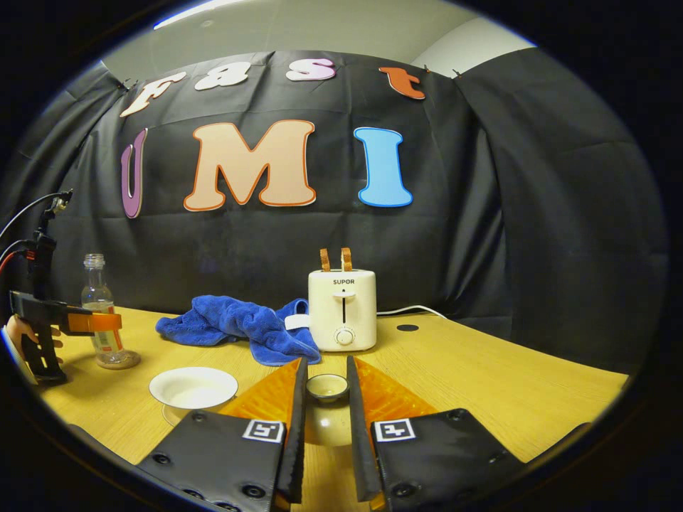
distance camera the blue towel @ (245, 323)
Answer:
That's 15.7 inches.
Along the viewing direction, how far away is the white toaster @ (342, 310)?
Answer:
Depth: 16.0 inches.
Between the teacup lid @ (328, 387) and the spot at (400, 333), which is nearer the lens?
Answer:
It's the teacup lid @ (328, 387).
